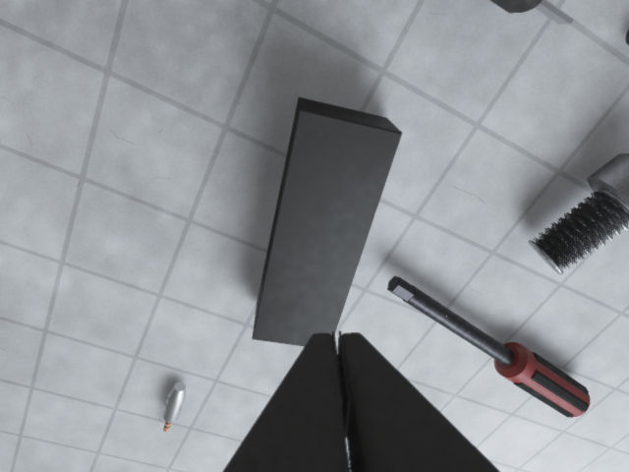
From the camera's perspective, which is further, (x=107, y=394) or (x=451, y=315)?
(x=107, y=394)

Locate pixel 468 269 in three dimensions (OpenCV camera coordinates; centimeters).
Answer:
(7.5, 1.7, 18.9)

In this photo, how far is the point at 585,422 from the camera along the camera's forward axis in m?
0.252

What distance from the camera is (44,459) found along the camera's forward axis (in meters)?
0.242

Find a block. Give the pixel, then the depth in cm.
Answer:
(321,218), 14.3 cm

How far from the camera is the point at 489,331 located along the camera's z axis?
20.9 cm

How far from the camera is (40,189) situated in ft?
0.521

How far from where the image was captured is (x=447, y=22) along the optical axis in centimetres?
13.7

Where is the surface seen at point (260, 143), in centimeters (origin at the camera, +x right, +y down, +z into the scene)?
(-2.1, -3.7, 15.4)

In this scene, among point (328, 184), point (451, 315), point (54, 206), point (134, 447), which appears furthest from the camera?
point (134, 447)

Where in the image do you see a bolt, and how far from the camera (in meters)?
(589, 218), 0.156 meters

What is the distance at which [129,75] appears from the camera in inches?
5.51

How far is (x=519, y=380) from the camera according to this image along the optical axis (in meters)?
0.200

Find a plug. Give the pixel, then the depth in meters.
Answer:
(174, 404), 0.210 meters

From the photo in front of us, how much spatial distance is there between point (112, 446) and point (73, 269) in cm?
13.1

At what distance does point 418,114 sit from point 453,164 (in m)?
0.027

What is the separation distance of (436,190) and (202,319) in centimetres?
12.8

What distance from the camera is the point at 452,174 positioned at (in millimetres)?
165

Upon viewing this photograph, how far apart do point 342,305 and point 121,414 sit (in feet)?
0.519

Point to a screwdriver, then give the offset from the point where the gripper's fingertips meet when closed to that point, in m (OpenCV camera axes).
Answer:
(506, 357), offset (0.093, 0.031, 0.090)
